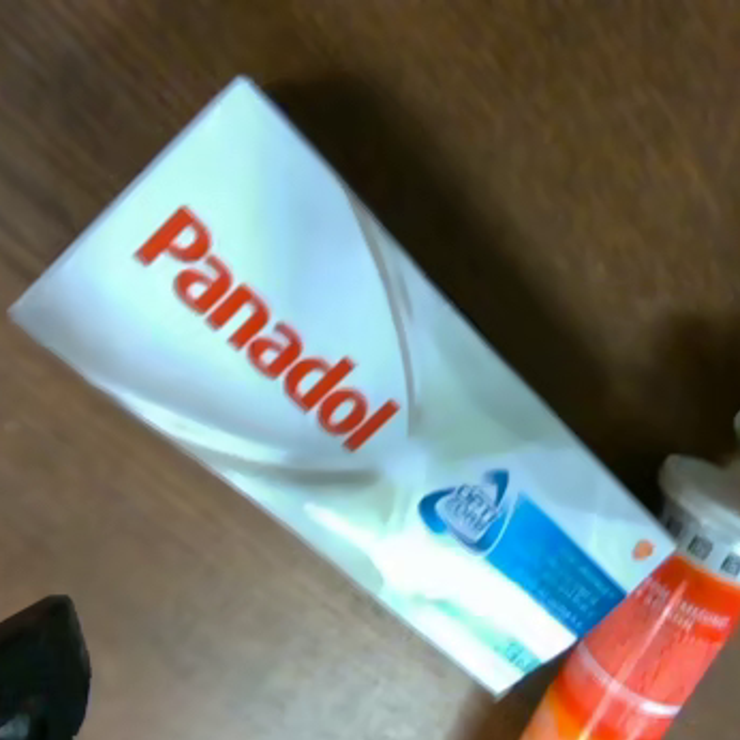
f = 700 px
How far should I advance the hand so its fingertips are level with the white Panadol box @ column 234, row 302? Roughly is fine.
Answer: Looks like 4 cm.
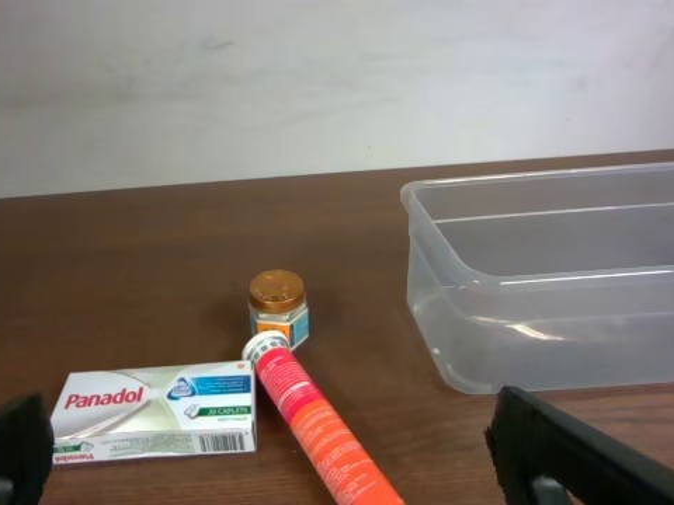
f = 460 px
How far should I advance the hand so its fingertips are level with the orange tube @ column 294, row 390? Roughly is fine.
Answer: Looks like 14 cm.
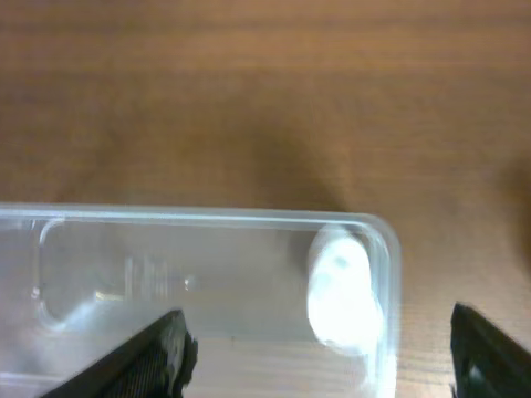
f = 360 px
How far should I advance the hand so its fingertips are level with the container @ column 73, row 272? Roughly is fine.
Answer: Looks like 19 cm.
